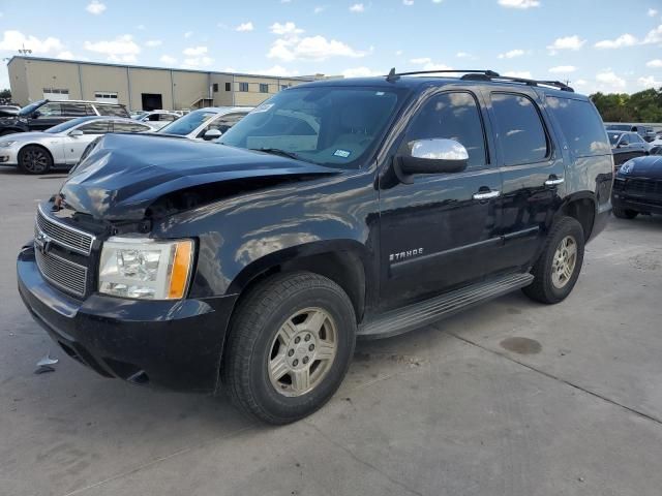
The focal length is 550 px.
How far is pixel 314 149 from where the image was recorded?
3535 mm

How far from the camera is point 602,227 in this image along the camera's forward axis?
564cm

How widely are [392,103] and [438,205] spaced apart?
0.71 meters

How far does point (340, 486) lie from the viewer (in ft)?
8.39

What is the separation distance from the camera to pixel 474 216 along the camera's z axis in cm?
381

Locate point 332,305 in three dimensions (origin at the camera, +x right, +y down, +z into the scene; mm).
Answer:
(9, 315, 3002)

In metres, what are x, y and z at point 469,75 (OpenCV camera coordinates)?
(1.04, -1.30, 4.12)

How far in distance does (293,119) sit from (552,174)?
223 centimetres

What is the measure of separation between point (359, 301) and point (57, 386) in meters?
1.94

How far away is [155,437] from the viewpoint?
2914 millimetres

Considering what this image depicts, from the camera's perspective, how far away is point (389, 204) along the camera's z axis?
3227 millimetres

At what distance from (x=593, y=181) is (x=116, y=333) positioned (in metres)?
4.50

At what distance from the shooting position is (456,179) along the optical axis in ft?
12.0

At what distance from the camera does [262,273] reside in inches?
110

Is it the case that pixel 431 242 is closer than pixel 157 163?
No

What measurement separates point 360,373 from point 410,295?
63 cm

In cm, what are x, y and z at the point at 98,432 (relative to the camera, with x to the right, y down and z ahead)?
(-124, 99, 293)

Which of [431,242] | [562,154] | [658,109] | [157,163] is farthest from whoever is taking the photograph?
[658,109]

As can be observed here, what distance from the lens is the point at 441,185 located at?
354 cm

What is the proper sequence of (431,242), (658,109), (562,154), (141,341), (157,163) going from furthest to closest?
1. (658,109)
2. (562,154)
3. (431,242)
4. (157,163)
5. (141,341)

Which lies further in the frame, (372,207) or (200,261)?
(372,207)

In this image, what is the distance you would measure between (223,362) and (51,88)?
238ft
